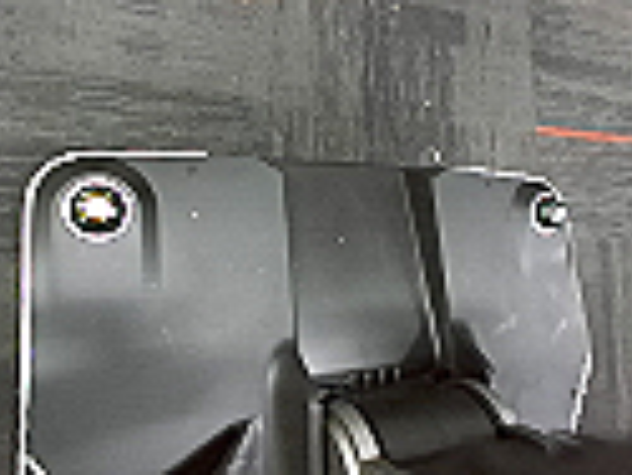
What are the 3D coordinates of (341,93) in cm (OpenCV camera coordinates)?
(4.5, -25.9, 82.0)

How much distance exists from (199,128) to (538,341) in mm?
573

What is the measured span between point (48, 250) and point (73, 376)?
10.9 cm

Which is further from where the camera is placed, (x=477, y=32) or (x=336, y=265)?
(x=477, y=32)

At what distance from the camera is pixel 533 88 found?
3.345ft

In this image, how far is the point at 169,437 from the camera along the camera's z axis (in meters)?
0.394

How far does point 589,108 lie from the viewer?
1.092 meters

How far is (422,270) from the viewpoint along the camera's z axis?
55.9 centimetres

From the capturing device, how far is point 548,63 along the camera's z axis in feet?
3.424

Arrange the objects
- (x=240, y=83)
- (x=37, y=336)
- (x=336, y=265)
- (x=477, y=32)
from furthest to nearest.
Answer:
1. (x=477, y=32)
2. (x=240, y=83)
3. (x=336, y=265)
4. (x=37, y=336)

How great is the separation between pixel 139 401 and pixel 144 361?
34 mm

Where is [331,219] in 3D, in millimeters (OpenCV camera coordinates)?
(17, -20, 523)

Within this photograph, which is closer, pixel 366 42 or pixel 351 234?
pixel 351 234

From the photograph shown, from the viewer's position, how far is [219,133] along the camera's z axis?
0.722 metres

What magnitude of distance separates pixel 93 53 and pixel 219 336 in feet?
1.569

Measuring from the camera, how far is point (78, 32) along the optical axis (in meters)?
0.644

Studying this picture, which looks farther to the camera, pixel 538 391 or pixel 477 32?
pixel 477 32

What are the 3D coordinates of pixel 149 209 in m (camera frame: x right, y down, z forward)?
(-0.154, -0.026, 0.419)

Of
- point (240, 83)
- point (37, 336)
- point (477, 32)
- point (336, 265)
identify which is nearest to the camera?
point (37, 336)

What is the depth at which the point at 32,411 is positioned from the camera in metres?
0.361

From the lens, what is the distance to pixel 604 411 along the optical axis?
1048mm

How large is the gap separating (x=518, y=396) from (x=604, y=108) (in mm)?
888

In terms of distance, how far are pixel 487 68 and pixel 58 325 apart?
93.6 cm
